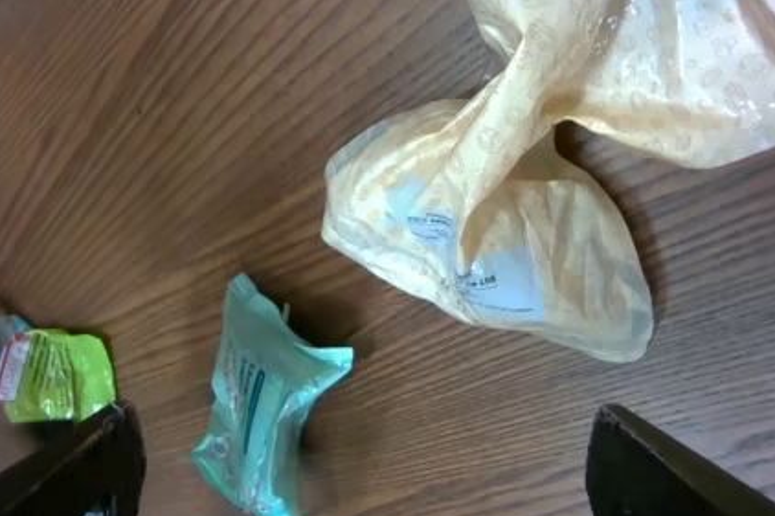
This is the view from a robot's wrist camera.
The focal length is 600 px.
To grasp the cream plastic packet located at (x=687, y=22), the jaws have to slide right.
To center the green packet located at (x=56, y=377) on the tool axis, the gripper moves 8.7 inches left and 8.1 inches down.
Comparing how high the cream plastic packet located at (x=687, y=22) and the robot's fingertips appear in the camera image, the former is higher.
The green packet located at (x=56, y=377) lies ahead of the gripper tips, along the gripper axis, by 10.4 inches.
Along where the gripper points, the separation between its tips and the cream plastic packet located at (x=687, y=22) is 3.9 inches.
